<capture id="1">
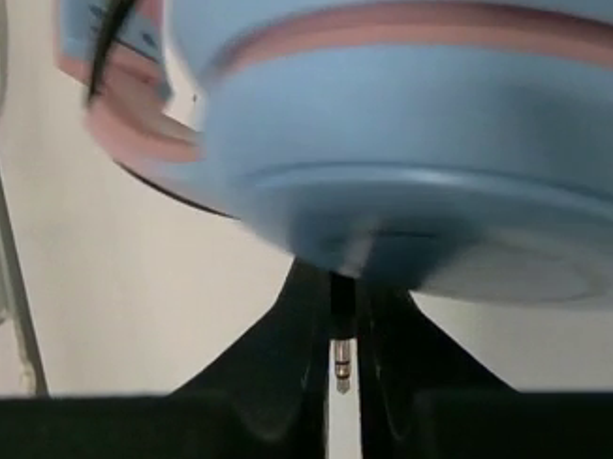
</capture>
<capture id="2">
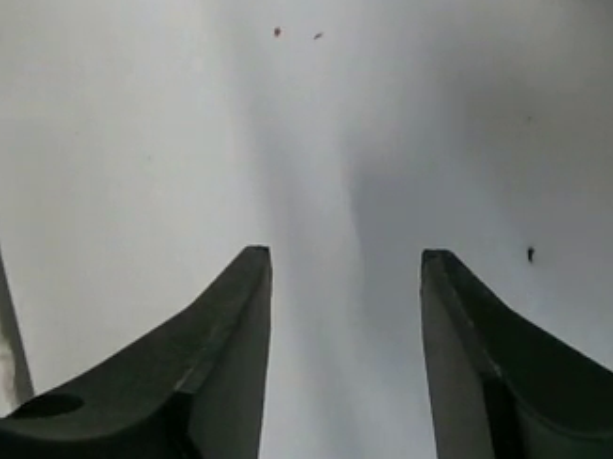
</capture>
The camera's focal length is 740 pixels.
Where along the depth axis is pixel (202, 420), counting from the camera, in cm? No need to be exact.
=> 8 cm
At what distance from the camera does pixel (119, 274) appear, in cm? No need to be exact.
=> 26 cm
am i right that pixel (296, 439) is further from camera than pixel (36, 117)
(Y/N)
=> N
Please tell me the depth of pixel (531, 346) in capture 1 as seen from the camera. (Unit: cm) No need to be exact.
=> 23 cm
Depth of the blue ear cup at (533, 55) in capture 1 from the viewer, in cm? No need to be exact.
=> 6 cm
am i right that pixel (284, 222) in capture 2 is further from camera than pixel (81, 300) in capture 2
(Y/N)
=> N
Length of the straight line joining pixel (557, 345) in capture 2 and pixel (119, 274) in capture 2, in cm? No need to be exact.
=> 19 cm
